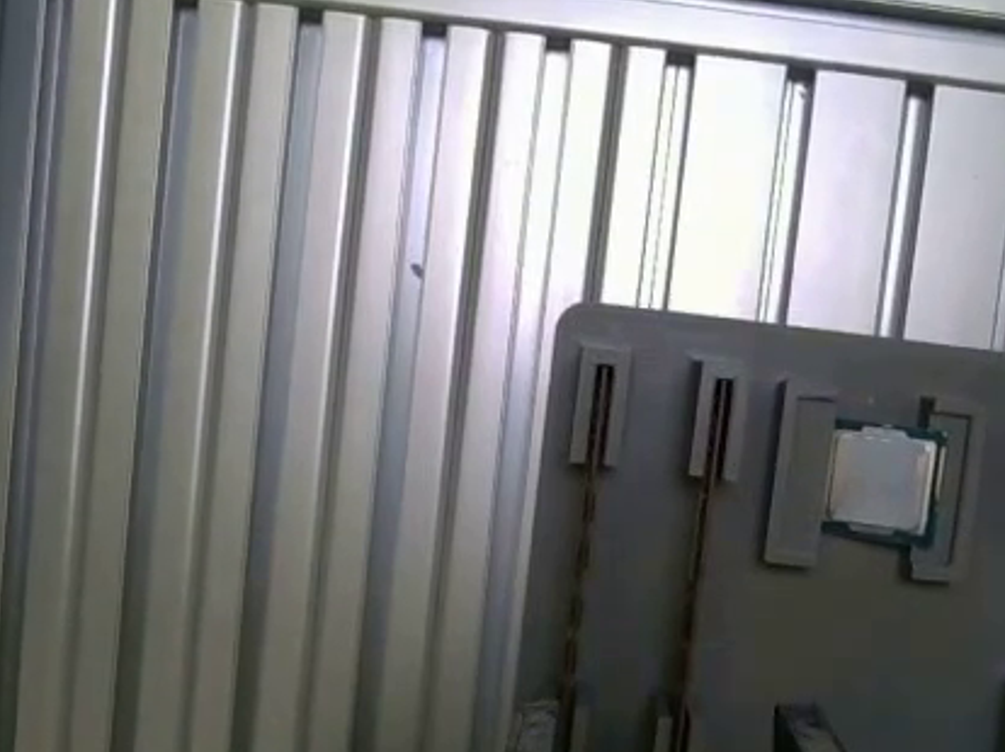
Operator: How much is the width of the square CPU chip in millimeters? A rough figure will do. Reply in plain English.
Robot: From the image, the width of the square CPU chip is estimated at 34 millimetres.
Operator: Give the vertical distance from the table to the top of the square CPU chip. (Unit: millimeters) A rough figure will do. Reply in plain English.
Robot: Measured up from the table, the highest point of the square CPU chip is at 18 millimetres.
